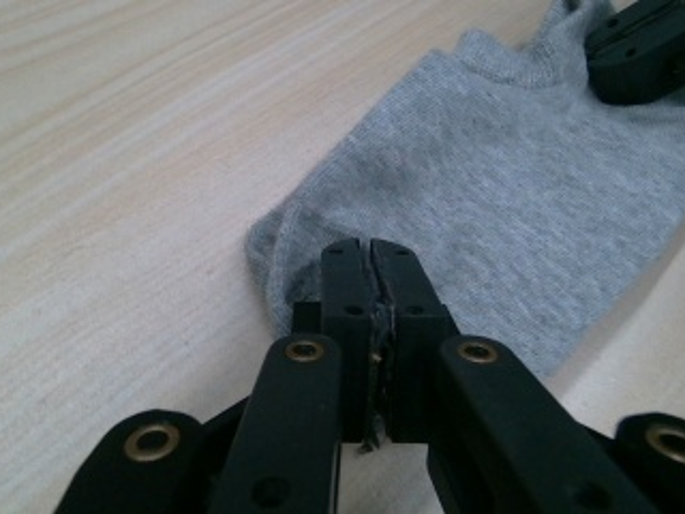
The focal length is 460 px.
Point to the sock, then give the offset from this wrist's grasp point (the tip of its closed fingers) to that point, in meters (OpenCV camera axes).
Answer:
(525, 202), offset (0.043, -0.021, 0.014)

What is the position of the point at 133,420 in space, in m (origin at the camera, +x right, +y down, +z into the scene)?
(-0.028, 0.022, 0.060)

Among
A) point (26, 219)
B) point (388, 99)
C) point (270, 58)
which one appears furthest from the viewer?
point (270, 58)

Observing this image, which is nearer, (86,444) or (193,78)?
(86,444)

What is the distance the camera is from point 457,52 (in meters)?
0.164

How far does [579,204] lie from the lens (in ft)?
0.423

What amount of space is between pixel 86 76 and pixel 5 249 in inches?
2.54

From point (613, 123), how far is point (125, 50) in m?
0.166

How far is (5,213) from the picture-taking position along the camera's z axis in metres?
0.118

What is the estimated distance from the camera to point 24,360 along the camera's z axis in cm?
10.1

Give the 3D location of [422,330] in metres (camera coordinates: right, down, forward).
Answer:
(0.013, 0.012, 0.075)

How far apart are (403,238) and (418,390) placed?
4.6 cm

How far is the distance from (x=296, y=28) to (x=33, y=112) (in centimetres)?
9.3

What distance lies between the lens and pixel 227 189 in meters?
0.130

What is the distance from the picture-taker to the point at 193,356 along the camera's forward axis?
4.18 inches

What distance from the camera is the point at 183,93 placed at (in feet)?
0.479

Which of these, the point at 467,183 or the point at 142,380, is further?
the point at 467,183

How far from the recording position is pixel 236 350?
0.355 feet
